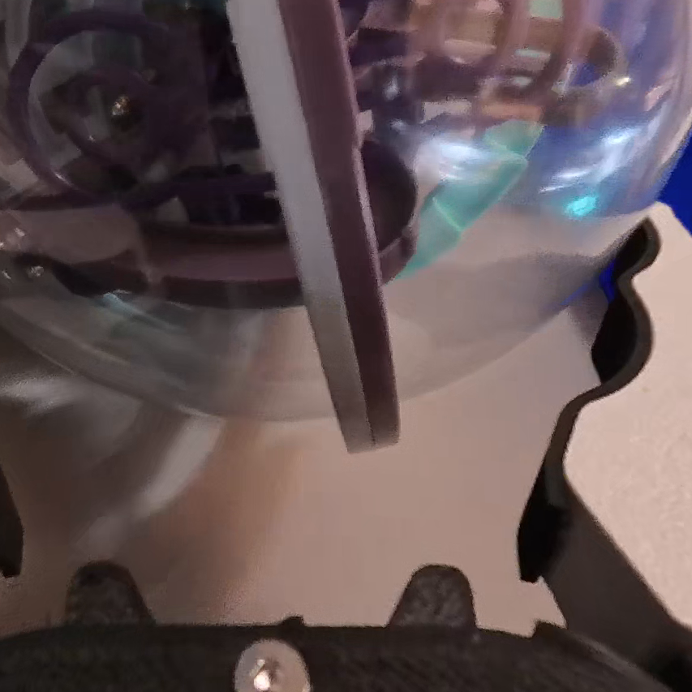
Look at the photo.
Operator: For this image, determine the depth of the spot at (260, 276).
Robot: 7.5 cm
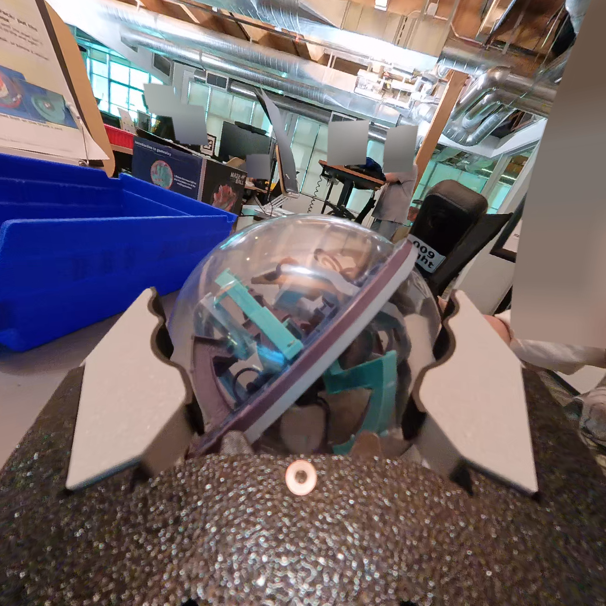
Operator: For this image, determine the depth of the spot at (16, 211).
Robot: 30.1 cm
